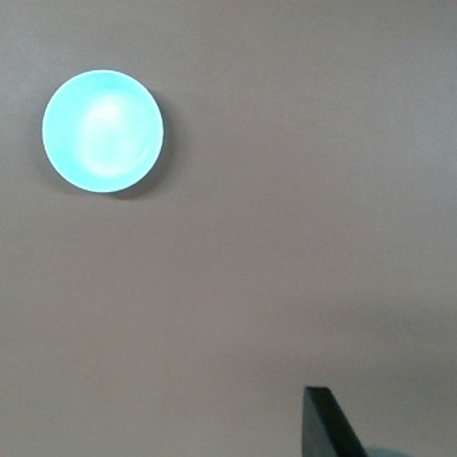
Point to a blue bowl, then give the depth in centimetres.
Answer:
<103, 131>, 55.9cm
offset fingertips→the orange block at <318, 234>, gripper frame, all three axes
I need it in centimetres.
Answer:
not in the image
